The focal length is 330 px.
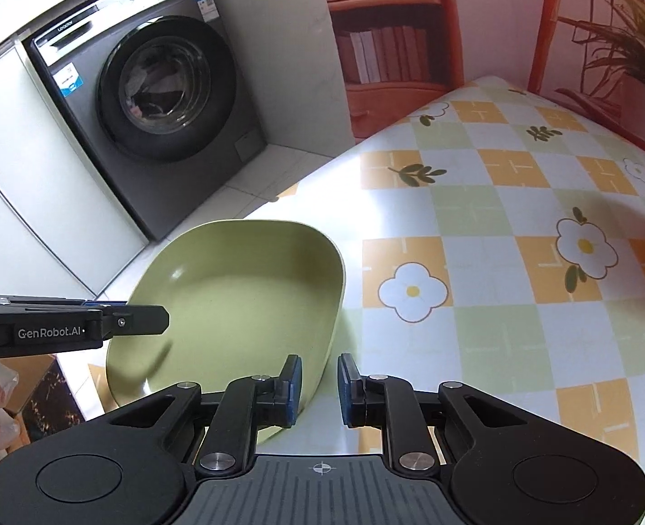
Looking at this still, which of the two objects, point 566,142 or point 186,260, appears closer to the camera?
point 186,260

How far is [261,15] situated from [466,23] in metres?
0.795

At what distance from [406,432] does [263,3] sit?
1.182 m

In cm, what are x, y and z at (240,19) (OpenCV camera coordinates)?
(-27.8, -85.0, 93.5)

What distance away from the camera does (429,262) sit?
21.8 cm

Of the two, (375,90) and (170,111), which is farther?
(170,111)

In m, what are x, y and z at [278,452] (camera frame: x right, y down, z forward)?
(-0.023, 0.100, 0.158)

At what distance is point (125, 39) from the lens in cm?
69.3

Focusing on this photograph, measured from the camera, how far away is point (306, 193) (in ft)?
0.948

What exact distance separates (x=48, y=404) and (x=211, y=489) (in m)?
1.326

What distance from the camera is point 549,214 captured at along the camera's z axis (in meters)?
0.223

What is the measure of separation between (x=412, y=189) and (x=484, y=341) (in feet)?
0.454

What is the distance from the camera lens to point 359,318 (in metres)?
0.202

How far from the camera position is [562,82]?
13.79 inches

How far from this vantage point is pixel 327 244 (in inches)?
7.75

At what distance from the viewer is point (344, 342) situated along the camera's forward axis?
0.194 meters

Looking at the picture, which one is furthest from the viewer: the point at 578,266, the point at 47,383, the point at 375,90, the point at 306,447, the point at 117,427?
the point at 47,383

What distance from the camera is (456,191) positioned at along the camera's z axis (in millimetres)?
255

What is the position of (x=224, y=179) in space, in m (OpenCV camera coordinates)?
(-0.375, -0.323, 1.247)

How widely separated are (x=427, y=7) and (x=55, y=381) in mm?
1483

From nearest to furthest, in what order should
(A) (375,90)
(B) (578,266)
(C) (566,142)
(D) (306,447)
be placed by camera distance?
1. (D) (306,447)
2. (B) (578,266)
3. (C) (566,142)
4. (A) (375,90)

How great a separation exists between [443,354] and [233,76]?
45.86 inches

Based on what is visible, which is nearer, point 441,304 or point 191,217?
point 441,304
